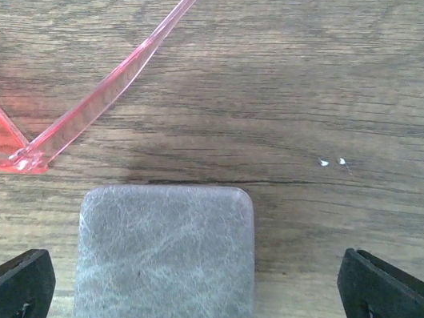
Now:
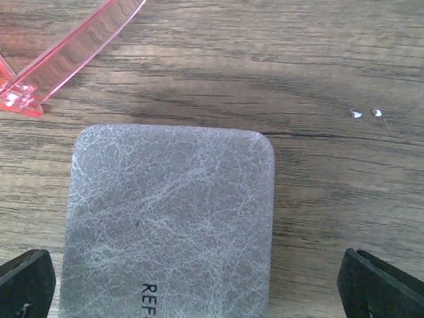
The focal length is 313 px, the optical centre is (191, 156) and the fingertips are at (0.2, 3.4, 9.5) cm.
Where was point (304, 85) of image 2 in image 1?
[278, 138]
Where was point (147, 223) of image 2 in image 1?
[147, 272]
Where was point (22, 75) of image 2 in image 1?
[34, 145]
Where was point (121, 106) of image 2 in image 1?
[118, 160]
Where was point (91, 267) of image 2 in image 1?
[100, 314]
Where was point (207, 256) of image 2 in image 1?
[200, 300]
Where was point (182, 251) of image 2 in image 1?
[178, 296]
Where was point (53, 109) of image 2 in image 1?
[56, 164]
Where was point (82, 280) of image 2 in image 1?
out of view
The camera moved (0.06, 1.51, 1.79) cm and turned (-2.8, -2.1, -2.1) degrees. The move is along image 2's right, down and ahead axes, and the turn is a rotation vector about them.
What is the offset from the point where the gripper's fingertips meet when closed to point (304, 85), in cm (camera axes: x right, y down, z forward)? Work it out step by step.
Match in image 1: (278, 138)
Lens distortion: small
Without the rotation = (278, 138) rotated by (2.8, 2.1, 2.1) degrees = (292, 126)
Parallax in y = 126 - 85 = 41 px
Pixels from centre = 126 - 156 = -30 px
Depth = (focal length * move down - pixels from centre * move ahead) / parallax = (313 * 1.51 - (-30) * 1.79) / 41 = (472.63 - (-53.7)) / 41 = 526.33 / 41 = 12.8 cm
Right of the camera = (x - centre x) * depth / focal length = (304 - 191) * 12.8 / 313 = 4.6 cm
Down from the camera = (y - centre y) * depth / focal length = (85 - 156) * 12.8 / 313 = -2.9 cm
Offset = (right, down, depth) - fingertips = (4.6, -2.9, 12.8) - (0.2, 3.4, 9.5) = (4.4, -6.3, 3.3) cm
Between the fingers? no
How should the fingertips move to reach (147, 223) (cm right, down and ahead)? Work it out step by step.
Match in image 1: (147, 272)
Lens distortion: small
Without the rotation = (147, 272) rotated by (2.8, 2.1, 2.1) degrees = (155, 253)
Parallax in y = 253 - 223 = 30 px
Pixels from centre = 253 - 156 = 97 px
Depth = (focal length * move down - pixels from centre * move ahead) / parallax = (313 * 1.51 - 97 * 1.79) / 30 = (472.63 - 173.63) / 30 = 299 / 30 = 10.0 cm
Right of the camera = (x - centre x) * depth / focal length = (147 - 191) * 10.0 / 313 = -1.4 cm
Down from the camera = (y - centre y) * depth / focal length = (223 - 156) * 10.0 / 313 = 2.1 cm
Offset = (right, down, depth) - fingertips = (-1.4, 2.1, 10.0) - (0.2, 3.4, 9.5) = (-1.6, -1.3, 0.5) cm
Between the fingers? maybe
